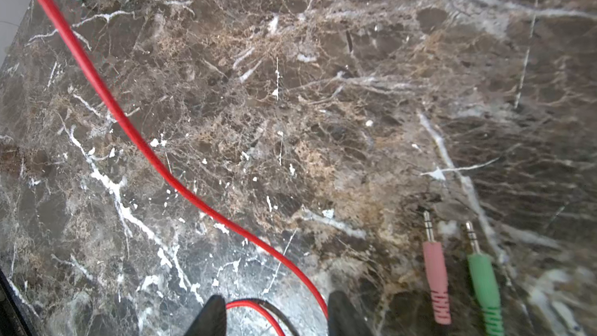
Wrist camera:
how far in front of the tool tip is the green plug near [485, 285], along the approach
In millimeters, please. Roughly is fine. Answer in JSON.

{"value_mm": 14}

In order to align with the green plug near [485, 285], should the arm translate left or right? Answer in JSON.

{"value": "right"}

